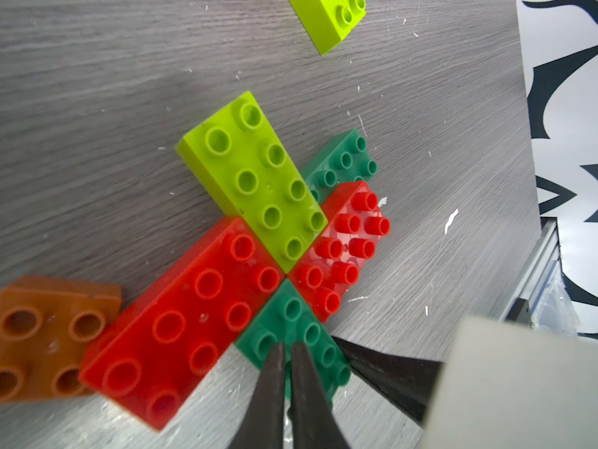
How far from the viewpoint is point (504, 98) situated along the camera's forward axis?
13.83 inches

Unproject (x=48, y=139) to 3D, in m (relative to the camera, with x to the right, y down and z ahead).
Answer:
(-0.092, -0.029, 0.085)

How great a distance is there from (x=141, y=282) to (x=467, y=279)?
32.0 centimetres

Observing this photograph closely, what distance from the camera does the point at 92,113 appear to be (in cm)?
9.2

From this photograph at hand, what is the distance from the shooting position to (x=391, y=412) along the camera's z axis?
217 millimetres

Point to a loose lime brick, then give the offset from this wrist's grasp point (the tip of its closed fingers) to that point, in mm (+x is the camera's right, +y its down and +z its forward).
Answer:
[329,20], offset (23, -155, 41)

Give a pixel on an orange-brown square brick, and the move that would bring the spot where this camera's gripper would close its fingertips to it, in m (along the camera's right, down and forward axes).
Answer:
[37,341], offset (-0.077, -0.012, -0.022)

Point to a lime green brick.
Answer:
(255, 178)

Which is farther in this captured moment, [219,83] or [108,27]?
[219,83]

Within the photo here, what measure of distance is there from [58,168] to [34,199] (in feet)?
0.042

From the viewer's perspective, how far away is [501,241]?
13.92 inches

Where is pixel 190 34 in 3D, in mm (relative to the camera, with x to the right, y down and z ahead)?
(-52, -84, 112)

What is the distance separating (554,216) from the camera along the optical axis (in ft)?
1.690

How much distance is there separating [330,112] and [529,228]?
17.23 inches

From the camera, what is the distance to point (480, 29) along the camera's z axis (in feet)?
0.993

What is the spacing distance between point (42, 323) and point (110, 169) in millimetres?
55

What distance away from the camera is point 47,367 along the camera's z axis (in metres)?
0.076

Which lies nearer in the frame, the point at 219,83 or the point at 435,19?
the point at 219,83

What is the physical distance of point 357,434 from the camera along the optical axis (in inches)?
7.59

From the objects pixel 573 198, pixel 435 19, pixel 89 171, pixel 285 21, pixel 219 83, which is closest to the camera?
pixel 89 171
